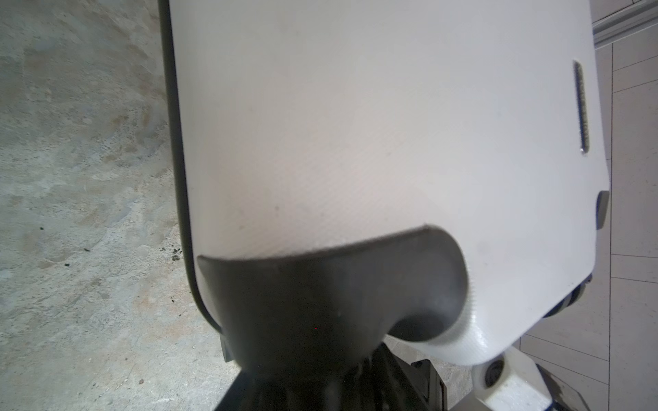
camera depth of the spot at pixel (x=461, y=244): 7.2 cm
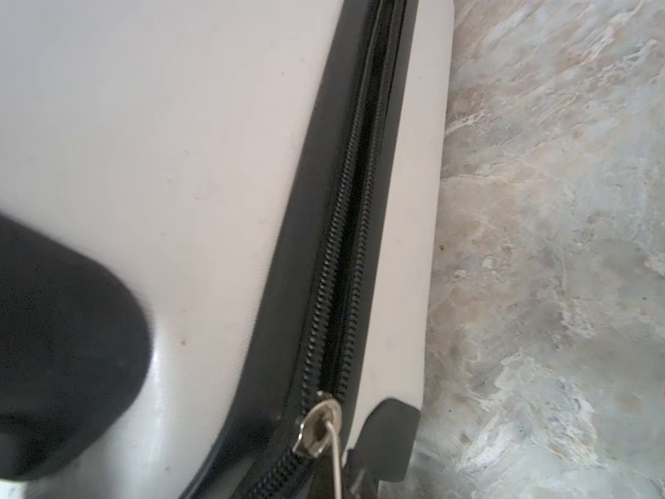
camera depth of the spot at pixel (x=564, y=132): 21.6 cm
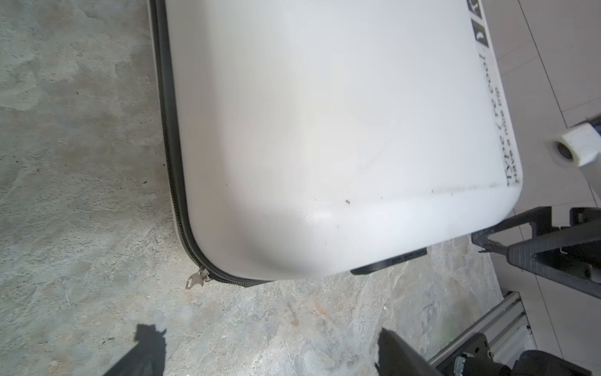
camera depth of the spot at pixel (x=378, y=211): 11.1 cm
